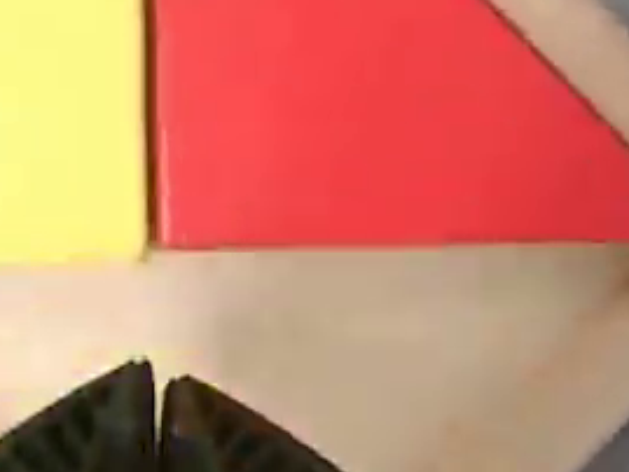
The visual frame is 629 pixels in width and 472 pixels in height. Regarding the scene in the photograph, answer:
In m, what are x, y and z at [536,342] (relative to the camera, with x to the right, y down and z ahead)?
(0.029, 0.014, 0.143)

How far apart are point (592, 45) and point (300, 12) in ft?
0.12

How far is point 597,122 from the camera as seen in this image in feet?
0.44

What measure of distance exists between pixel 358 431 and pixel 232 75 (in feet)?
0.16

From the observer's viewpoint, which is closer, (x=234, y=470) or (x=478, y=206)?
(x=234, y=470)

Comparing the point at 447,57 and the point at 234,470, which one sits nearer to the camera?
the point at 234,470

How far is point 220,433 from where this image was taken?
112 mm

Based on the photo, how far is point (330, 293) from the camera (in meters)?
0.14

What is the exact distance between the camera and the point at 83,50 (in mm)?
126

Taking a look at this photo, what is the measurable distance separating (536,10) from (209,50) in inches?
1.59

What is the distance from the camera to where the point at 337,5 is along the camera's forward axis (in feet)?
0.42

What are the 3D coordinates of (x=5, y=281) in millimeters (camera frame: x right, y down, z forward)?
(-40, 6, 134)

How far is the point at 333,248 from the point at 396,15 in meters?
0.03

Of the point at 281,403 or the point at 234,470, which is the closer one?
the point at 234,470

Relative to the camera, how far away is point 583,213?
0.13 m

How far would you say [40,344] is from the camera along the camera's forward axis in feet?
0.44

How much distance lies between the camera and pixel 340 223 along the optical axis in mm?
130

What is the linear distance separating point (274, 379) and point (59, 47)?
2.00 inches

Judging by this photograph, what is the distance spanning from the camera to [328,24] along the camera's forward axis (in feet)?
0.42

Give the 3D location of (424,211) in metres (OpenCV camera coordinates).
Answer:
(0.013, -0.003, 0.131)
